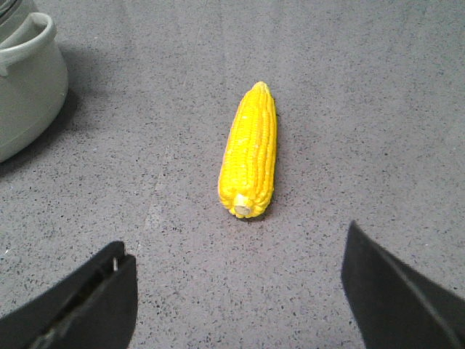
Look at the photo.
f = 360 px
Find how much the pot handle located at [15, 52] is above or below the end effector axis, per the wrist camera. Report lengths in millimetres. Answer: 53 millimetres up
What is the remaining forward travel for the fingers to reach the pot handle located at [15, 52]? Report lengths in millimetres. Answer: 225 millimetres
Along the line the hand is pointing, how far ahead of the fingertips does the corn located at [248, 169] lie? Report lengths in millimetres. Answer: 195 millimetres
On which side, left or right, of the fingers is the pot handle located at [15, 52]? Answer: left
How far apart sideways are the gripper tips and the corn located at [248, 169], and in what direction? Report lengths in millimetres. Answer: 11 millimetres right
